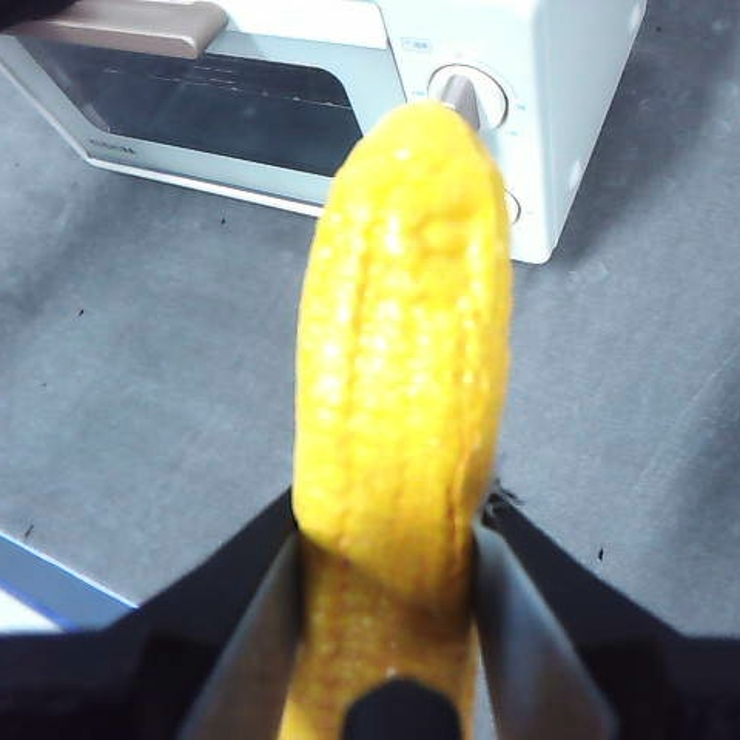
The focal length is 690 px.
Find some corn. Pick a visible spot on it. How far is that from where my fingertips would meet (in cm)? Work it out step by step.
Where the fingertips would meet: at (391, 501), depth ≈ 13.4 cm
Corn: at (404, 304), depth ≈ 10.2 cm
Ahead = object depth − fingertip depth = 10.2 − 13.4 = -3.2 cm
Right of the fingertips ≈ 0.2 cm
Down from the fingertips ≈ -3.5 cm
Distance = √(ahead² + right² + down²) = √((-3.2)² + 0.2² + (-3.5)²) = 4.7 cm
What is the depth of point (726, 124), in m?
0.452
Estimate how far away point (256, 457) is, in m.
0.435
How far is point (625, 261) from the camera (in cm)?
43.0
